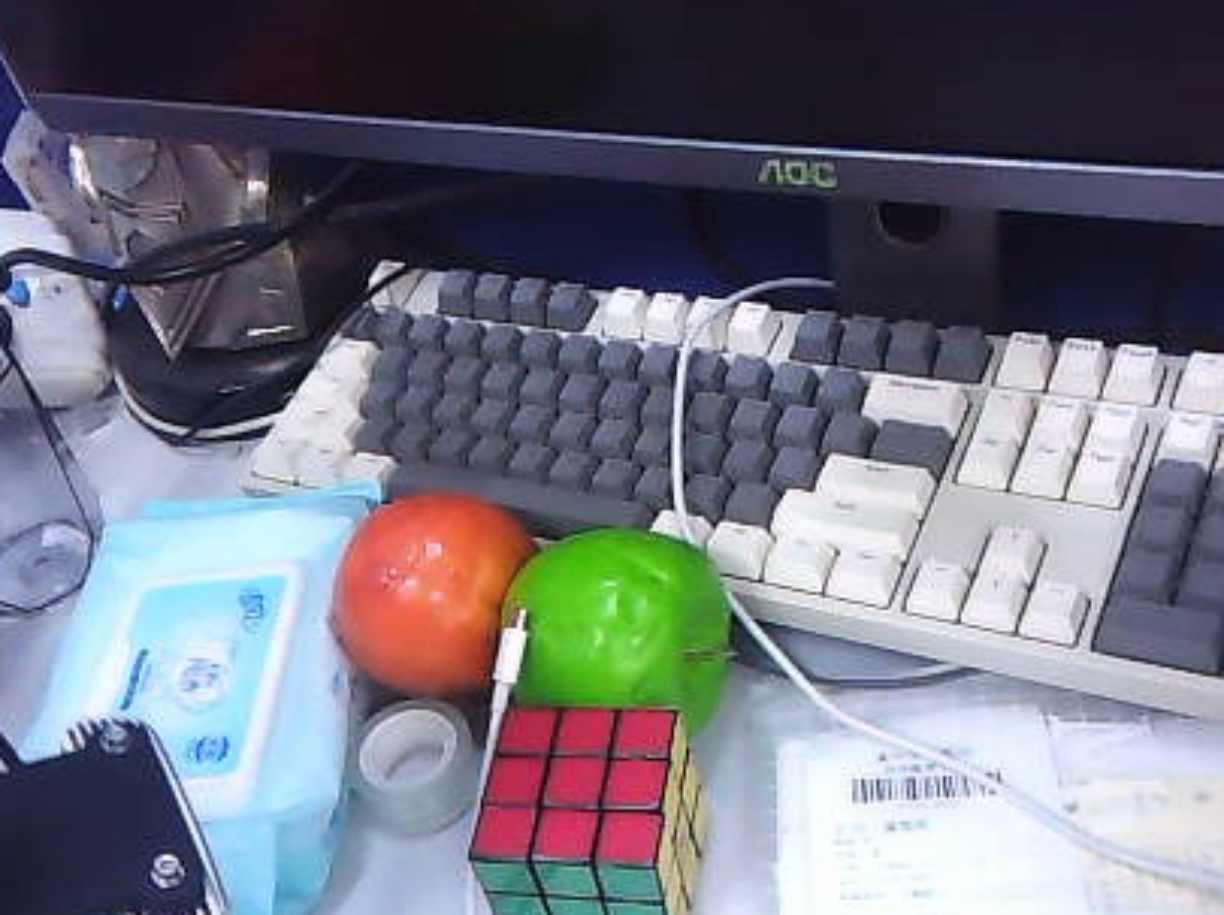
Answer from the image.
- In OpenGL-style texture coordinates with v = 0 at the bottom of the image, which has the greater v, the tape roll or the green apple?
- The green apple.
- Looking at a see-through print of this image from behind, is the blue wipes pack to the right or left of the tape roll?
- Right.
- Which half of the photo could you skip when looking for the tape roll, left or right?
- Right.
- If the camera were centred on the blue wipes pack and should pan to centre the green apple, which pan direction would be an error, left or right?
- Left.
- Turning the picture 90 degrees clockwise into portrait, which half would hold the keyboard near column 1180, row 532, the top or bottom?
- Bottom.
